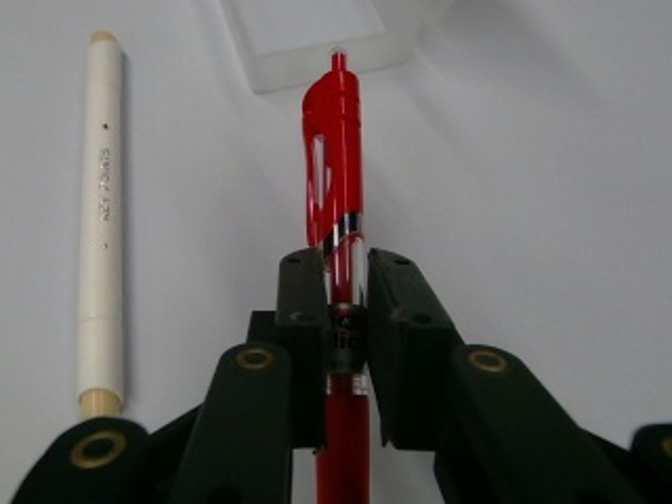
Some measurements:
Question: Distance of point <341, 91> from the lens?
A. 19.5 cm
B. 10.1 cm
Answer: B. 10.1 cm

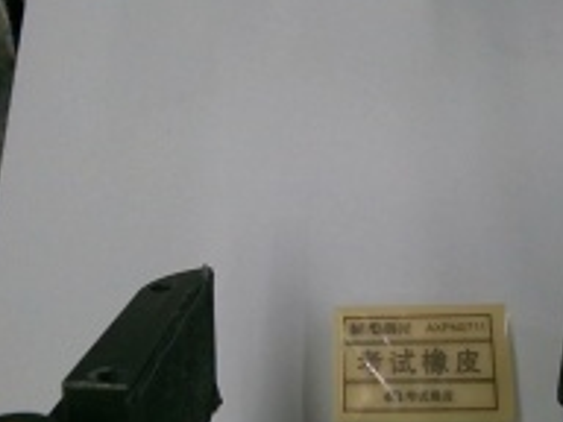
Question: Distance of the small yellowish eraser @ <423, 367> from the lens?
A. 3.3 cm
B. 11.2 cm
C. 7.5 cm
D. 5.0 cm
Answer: B. 11.2 cm

